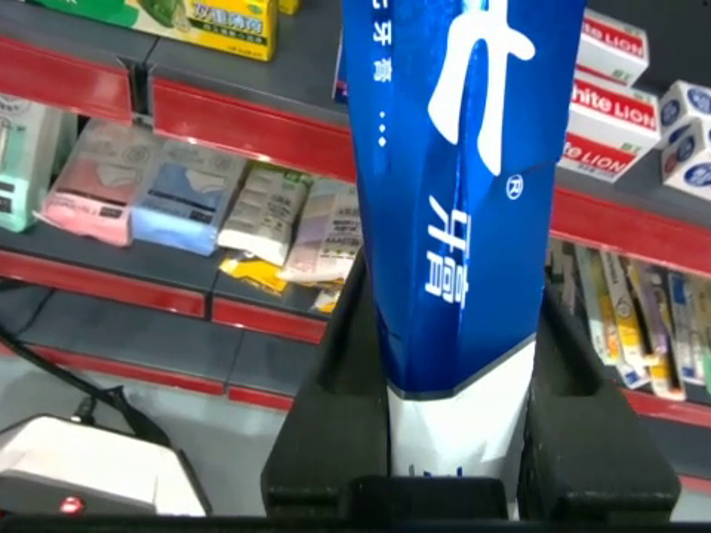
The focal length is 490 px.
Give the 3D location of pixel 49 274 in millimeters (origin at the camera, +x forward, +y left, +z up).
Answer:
(723, 430, -12)

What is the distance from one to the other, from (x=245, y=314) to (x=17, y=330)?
1.903 ft

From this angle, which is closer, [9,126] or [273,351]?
[9,126]

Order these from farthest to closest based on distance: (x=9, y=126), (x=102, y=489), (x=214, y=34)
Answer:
(x=102, y=489), (x=9, y=126), (x=214, y=34)

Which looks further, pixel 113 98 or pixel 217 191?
pixel 217 191

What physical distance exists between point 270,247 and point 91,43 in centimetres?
39.4

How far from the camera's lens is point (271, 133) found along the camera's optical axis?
352 mm

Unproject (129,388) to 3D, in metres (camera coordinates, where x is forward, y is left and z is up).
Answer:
(1.097, 0.490, -0.266)

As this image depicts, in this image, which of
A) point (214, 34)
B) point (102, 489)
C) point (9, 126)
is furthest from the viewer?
point (102, 489)

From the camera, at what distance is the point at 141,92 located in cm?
35.5

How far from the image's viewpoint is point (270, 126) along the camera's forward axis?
0.349m

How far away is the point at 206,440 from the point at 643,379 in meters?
0.867

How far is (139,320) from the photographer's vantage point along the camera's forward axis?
1055mm

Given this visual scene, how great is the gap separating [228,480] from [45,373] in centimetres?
43.7

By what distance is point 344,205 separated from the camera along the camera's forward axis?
726 millimetres

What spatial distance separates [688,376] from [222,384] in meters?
0.858

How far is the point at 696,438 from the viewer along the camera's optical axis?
106.2cm

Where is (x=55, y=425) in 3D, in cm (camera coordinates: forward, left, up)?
(90.8, 53.1, -28.3)

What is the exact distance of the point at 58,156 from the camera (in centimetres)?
71.3

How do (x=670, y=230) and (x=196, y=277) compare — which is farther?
(x=196, y=277)

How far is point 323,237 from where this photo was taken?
27.66 inches

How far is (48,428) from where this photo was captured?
2.963ft

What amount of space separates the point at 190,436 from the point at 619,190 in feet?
3.268
